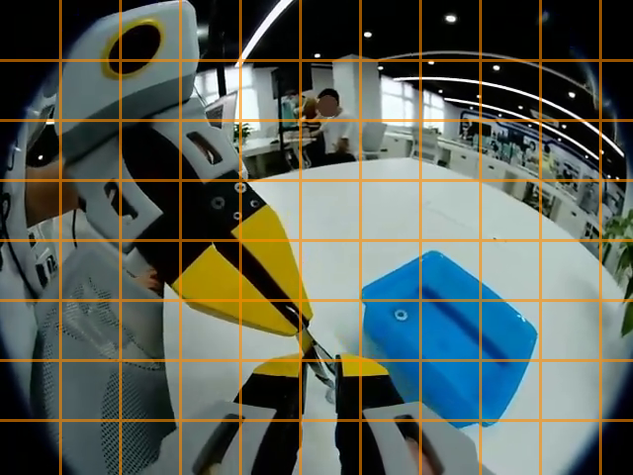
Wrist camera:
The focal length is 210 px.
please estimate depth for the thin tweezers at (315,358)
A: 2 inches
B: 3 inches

B

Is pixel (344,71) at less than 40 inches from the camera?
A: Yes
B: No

B

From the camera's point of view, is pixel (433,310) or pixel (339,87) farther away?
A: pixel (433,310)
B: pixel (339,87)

B

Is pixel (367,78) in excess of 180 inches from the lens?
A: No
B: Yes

A

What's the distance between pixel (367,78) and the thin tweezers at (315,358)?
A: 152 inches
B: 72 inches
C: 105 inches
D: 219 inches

A

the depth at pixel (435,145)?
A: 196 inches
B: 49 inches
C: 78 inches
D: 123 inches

C

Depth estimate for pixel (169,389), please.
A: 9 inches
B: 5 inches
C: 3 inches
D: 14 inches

B

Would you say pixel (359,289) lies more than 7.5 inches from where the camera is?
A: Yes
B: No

A

